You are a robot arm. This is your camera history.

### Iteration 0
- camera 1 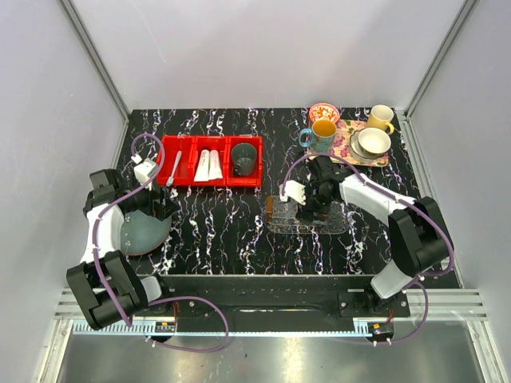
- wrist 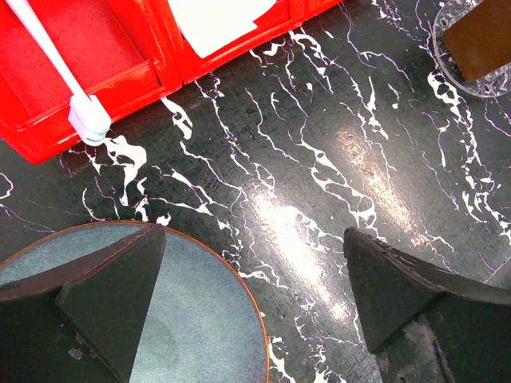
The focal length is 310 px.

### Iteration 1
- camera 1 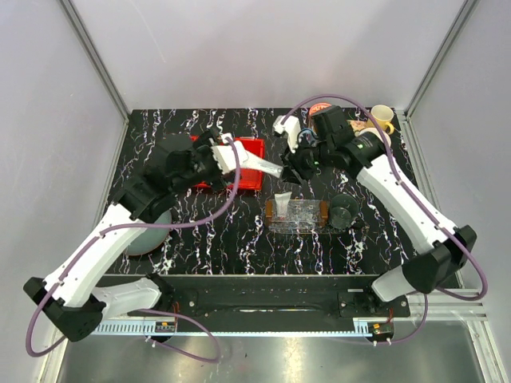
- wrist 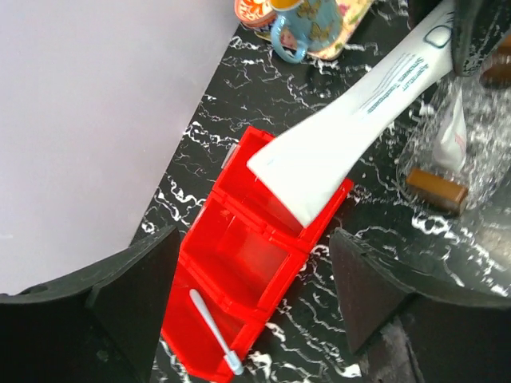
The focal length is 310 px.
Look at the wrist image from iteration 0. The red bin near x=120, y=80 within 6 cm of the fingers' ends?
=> Nope.
